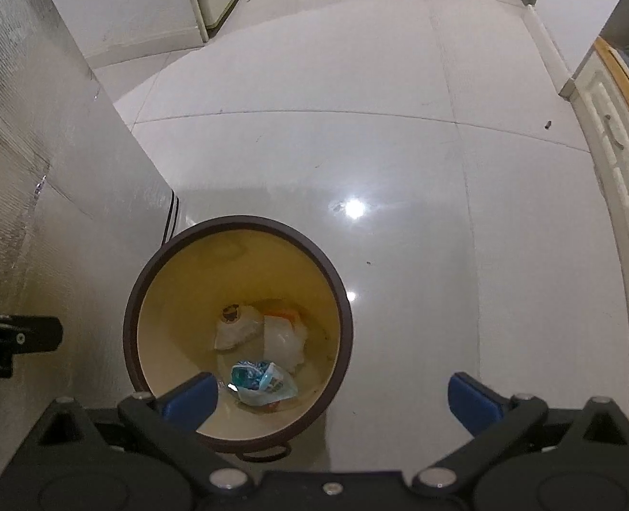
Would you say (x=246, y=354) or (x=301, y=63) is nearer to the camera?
(x=246, y=354)

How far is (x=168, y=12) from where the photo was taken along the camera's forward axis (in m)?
0.784

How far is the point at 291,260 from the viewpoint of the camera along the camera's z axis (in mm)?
437

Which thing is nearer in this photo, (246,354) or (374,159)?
(246,354)

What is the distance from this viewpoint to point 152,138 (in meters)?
0.787

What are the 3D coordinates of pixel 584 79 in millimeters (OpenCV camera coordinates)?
(737, -522, 693)

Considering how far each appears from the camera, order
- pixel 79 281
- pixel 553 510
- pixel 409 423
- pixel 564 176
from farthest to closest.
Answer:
pixel 564 176
pixel 409 423
pixel 79 281
pixel 553 510

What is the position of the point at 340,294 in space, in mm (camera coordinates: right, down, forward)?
(26, 39, 356)

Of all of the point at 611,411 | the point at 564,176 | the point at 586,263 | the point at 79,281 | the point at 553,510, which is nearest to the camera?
the point at 553,510

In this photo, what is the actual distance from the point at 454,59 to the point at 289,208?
2.183ft

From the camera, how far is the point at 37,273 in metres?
0.306

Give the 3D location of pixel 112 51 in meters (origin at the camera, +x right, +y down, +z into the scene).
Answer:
(-0.662, -0.675, 0.885)

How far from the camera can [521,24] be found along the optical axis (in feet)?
3.125

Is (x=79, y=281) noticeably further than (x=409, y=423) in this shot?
No

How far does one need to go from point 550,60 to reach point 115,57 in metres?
1.396

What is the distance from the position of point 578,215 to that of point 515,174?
18.9cm

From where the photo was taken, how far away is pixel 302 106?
79.0cm

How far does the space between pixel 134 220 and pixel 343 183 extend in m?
0.403

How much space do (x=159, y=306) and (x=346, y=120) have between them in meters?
0.577

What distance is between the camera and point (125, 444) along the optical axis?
0.077 metres

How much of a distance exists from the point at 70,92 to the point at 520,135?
913mm

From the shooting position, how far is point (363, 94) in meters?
0.798

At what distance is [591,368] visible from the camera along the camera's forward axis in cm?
54.7
